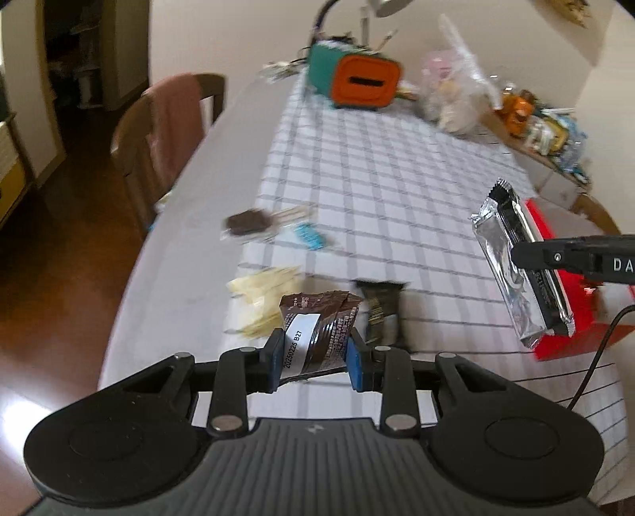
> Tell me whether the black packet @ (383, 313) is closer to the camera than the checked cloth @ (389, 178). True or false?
True
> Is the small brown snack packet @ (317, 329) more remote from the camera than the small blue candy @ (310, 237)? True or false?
False
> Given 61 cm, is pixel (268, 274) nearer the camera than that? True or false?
True
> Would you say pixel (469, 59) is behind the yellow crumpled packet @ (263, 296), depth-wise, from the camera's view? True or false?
True
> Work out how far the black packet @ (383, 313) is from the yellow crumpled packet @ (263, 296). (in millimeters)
About 110 mm apart.
